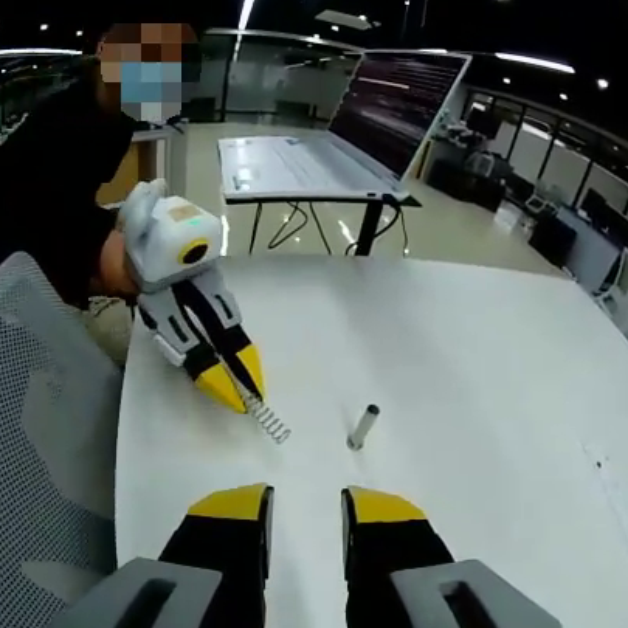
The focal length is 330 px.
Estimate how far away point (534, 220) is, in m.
3.784
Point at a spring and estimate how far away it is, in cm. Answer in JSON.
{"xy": [275, 428], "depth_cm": 27.0}
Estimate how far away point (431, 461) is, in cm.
29.9
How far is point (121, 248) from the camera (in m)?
0.259
